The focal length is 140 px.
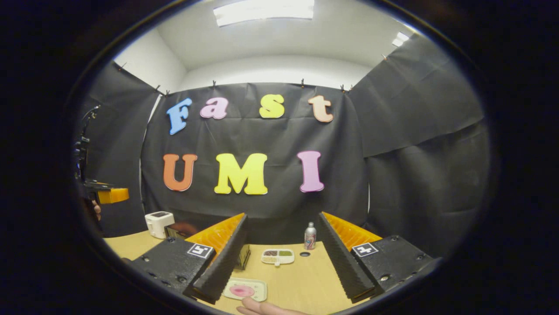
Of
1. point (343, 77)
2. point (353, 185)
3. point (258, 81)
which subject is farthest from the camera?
point (343, 77)

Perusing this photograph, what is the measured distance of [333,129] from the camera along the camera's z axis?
101.6 cm

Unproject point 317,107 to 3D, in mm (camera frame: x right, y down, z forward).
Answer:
(311, -505, 1082)

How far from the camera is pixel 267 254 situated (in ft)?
1.86

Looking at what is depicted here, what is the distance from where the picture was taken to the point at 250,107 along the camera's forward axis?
105.8 cm

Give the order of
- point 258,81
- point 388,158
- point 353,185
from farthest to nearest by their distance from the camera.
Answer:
1. point 258,81
2. point 353,185
3. point 388,158

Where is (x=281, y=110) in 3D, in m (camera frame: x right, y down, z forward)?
(0.003, -0.448, 1.063)

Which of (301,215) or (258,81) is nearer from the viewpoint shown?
(301,215)

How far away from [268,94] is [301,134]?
515 mm

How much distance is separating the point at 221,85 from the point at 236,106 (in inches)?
13.92

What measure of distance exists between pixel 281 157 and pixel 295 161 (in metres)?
0.10

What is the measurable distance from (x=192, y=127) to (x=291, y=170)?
0.86 metres

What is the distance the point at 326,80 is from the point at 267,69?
80.8cm

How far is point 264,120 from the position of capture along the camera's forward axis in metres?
1.03

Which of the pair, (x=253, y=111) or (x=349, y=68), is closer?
(x=253, y=111)

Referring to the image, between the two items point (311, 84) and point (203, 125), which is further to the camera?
point (311, 84)

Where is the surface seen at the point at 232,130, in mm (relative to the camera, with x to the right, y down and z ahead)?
(-361, -254, 996)

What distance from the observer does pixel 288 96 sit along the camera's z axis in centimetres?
111.5

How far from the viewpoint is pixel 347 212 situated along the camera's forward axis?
34.66 inches

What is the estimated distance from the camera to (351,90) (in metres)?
1.09

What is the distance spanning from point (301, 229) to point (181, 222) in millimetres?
912

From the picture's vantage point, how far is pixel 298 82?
1.19 m

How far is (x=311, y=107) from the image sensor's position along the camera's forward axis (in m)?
1.08
